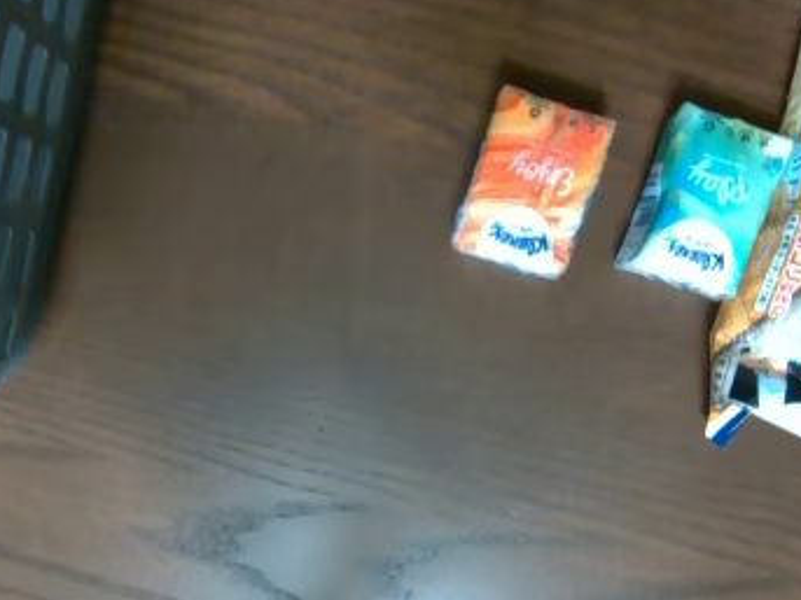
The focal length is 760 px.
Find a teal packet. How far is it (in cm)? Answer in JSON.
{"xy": [722, 159], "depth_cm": 32.5}
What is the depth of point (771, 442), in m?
0.373
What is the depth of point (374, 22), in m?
0.357
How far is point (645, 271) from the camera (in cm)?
34.3
